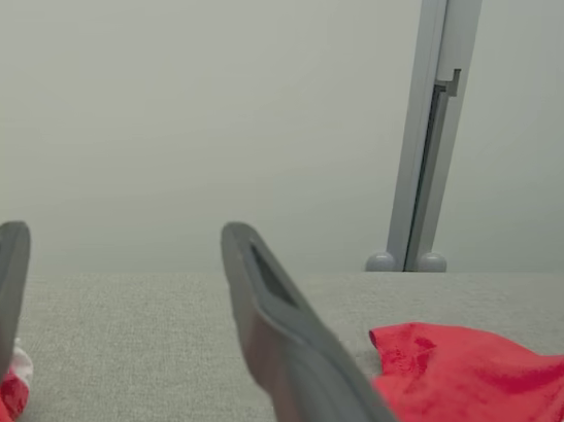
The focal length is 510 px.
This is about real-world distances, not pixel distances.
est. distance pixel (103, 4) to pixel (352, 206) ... 44 centimeters.
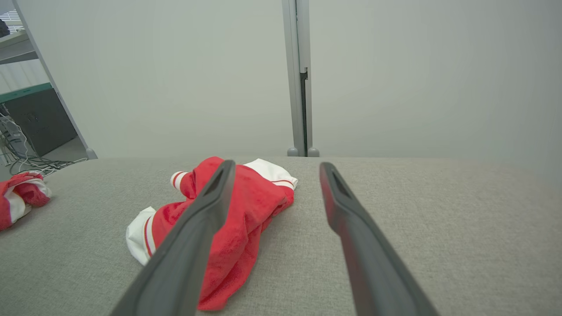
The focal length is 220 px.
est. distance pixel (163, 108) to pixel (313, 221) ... 74 centimeters.
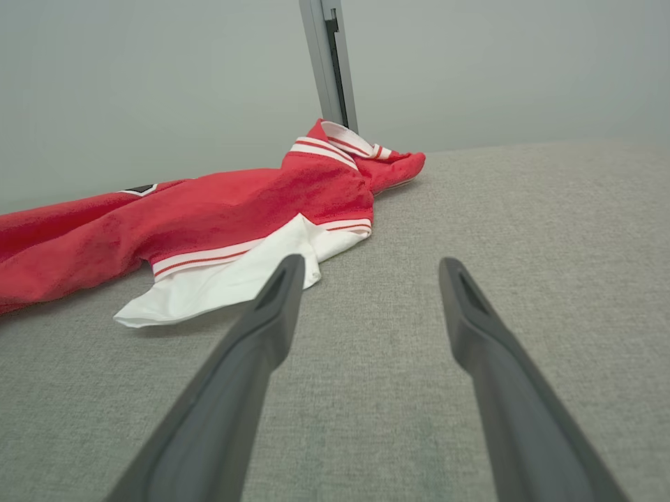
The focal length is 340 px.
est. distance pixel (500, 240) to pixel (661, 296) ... 10 centimeters.
